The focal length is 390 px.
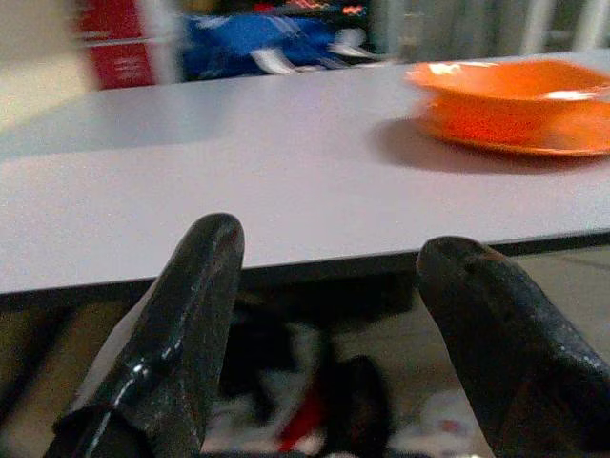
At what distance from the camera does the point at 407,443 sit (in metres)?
0.772

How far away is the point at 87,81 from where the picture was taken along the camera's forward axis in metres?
0.834

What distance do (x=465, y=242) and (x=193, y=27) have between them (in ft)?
3.126

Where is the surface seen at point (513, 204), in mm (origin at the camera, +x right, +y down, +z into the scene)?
(153, -15, 284)

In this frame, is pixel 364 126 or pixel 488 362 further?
pixel 364 126

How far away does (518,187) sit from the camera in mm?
305

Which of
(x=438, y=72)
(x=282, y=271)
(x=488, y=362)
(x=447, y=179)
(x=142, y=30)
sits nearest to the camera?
(x=488, y=362)

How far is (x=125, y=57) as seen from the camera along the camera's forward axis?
821 millimetres

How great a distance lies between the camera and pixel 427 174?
1.079 feet

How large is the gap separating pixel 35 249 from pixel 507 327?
0.295m

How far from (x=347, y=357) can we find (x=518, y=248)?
0.772 metres

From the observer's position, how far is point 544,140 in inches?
13.98

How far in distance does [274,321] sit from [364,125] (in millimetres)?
524

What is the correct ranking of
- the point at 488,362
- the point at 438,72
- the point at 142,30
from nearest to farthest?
the point at 488,362 → the point at 438,72 → the point at 142,30

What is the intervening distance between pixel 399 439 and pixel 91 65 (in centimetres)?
101.1

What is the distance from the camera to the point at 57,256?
0.837 ft

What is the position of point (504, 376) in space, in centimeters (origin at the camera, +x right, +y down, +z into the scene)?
(3.4, 2.6, 6.6)

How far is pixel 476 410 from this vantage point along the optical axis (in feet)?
0.249

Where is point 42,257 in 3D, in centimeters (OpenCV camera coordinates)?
(-17.4, 2.2, 25.5)

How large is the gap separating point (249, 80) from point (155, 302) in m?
0.780

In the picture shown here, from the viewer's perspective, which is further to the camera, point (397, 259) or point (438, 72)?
point (438, 72)

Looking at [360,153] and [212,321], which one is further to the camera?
[360,153]

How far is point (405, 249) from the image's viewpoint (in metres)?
0.236
